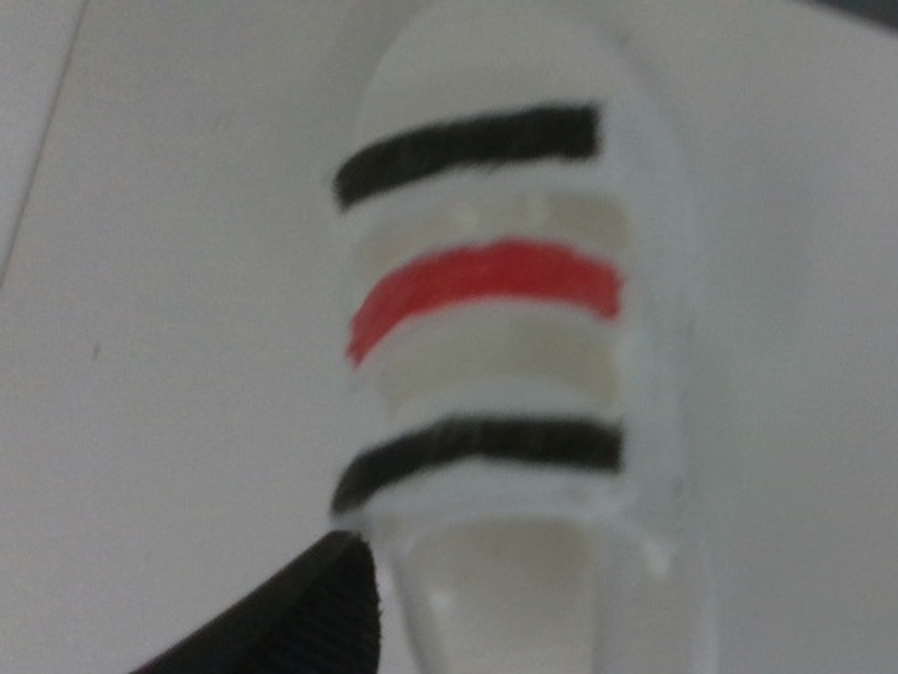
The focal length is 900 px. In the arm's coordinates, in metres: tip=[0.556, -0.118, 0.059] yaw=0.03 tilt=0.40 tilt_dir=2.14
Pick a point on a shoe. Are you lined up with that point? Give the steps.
Shoe: at (527, 381)
Going straight down, the gripper lands at: (688, 528)
Offset right in the image ~ -0.017 m
Offset up in the image ~ 0.030 m
Image right, in the arm's axes = (cos(yaw), sin(yaw)) = (cos(0.03), sin(0.03)) = (1.000, 0.030)
Image up, in the arm's axes = (-sin(yaw), cos(yaw)) = (-0.030, 1.000)
Move = offset right * image right + offset up * image up = -0.017 * (1.000, 0.030) + 0.030 * (-0.030, 1.000) = (-0.018, 0.029) m
Target = tip + move = (0.556, -0.118) + (-0.018, 0.029) = (0.538, -0.089) m
Length of the move = sqrt((-0.018)**2 + 0.029**2) = 0.034 m
Lined up (within 0.02 m)? 0.034 >= 0.02, so no
